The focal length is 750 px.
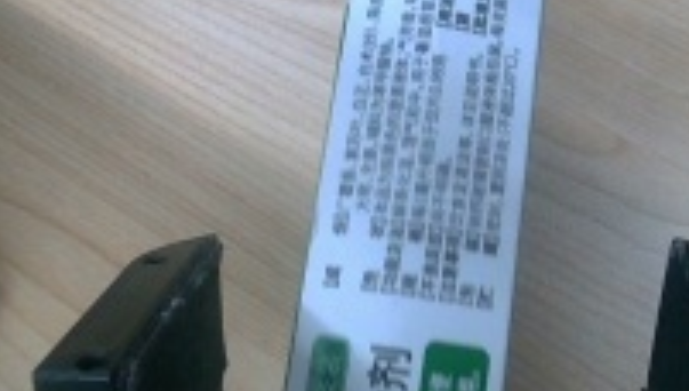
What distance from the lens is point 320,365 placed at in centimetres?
9.2

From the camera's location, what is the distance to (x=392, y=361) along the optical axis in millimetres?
91

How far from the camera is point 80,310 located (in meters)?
0.191

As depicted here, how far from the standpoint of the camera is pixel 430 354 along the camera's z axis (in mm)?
91

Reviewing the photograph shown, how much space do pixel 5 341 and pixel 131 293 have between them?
0.414 ft

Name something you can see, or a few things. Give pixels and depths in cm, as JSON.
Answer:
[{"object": "narrow box", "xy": [413, 272], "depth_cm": 9.4}]

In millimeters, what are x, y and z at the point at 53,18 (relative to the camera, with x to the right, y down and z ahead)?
(-81, -49, 214)

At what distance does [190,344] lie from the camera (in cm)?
8.7

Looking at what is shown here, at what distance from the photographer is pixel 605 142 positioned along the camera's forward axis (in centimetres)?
19.4

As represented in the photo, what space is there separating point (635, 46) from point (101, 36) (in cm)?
14.6

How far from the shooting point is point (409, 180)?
97 millimetres

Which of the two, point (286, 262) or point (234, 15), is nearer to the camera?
point (286, 262)

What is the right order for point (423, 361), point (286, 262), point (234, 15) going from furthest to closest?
point (234, 15) > point (286, 262) > point (423, 361)

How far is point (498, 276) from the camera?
0.308ft

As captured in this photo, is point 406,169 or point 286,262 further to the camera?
point 286,262

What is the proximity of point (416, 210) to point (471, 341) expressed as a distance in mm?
18

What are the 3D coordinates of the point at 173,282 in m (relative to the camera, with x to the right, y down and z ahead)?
(-0.020, 0.010, 0.086)

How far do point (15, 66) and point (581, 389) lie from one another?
173 mm
